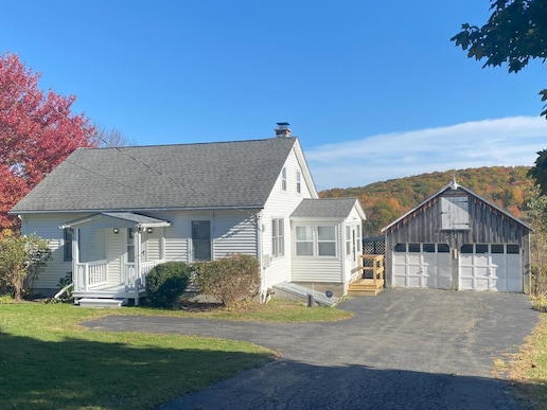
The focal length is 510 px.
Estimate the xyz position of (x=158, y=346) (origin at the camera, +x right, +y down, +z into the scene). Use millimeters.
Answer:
(-2415, 2987, 10760)

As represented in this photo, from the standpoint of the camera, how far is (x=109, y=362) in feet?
30.2

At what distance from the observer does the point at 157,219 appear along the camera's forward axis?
18993mm

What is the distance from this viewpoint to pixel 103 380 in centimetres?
789

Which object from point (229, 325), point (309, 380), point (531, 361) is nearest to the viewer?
point (309, 380)

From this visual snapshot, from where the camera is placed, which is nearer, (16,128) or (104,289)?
(104,289)

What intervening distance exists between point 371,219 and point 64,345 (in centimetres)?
2886

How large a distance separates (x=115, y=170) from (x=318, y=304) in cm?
1076

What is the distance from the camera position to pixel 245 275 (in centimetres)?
1671

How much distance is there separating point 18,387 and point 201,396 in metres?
2.72

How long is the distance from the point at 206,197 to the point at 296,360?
1000 centimetres

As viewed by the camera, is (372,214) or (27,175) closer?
(27,175)

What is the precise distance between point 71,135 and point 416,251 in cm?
1870

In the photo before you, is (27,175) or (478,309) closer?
(478,309)

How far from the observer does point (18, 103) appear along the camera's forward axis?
2476cm

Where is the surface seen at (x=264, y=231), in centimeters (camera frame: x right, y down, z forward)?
(-32, 97, 1867)

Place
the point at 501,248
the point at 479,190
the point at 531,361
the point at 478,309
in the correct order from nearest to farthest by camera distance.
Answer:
the point at 531,361, the point at 478,309, the point at 501,248, the point at 479,190

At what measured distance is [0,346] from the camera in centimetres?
1031

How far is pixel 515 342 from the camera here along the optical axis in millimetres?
12375

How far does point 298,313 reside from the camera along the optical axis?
53.2ft

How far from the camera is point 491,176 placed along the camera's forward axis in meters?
48.0

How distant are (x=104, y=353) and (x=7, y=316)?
6.56 metres

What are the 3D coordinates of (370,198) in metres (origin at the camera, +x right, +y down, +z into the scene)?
(8.45, -0.55, 44.51)
